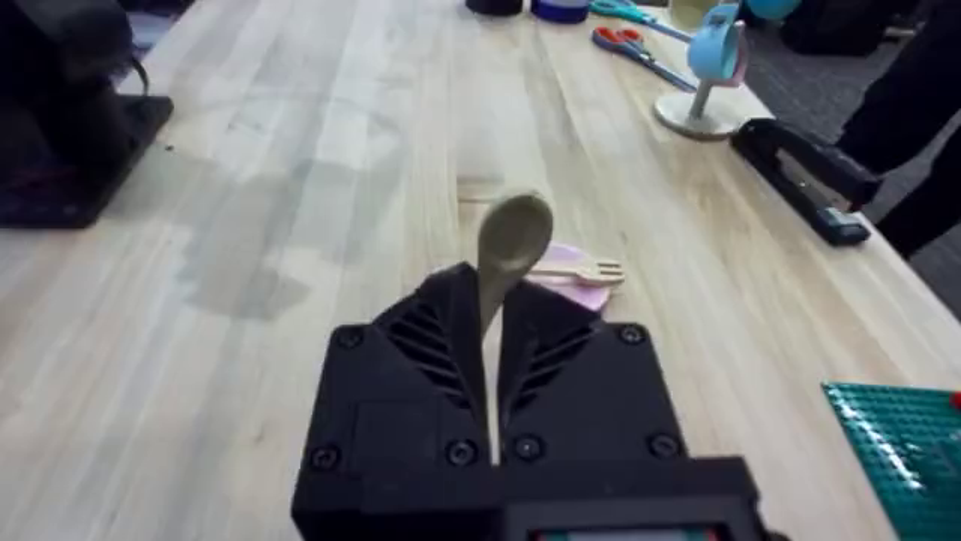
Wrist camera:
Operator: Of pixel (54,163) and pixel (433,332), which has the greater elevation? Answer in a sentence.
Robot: Of pixel (54,163) and pixel (433,332), pixel (433,332) is higher.
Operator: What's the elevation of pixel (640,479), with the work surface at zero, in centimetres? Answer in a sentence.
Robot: Measured up from the work surface, pixel (640,479) is at 22.1 centimeters.
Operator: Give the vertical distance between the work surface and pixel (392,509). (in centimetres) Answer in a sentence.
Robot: Pixel (392,509) is 21.7 centimeters above the work surface.
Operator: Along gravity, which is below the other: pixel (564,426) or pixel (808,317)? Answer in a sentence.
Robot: The one that's lower is pixel (808,317).
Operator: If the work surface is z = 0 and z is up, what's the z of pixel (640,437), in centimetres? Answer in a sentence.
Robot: Relative to the work surface, the height of pixel (640,437) is 21.5 centimeters.
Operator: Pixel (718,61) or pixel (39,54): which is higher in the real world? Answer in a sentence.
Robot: The one that's higher is pixel (39,54).
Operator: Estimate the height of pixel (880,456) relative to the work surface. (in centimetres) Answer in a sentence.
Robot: Measured up from the work surface, pixel (880,456) is at 0.0 centimeters.
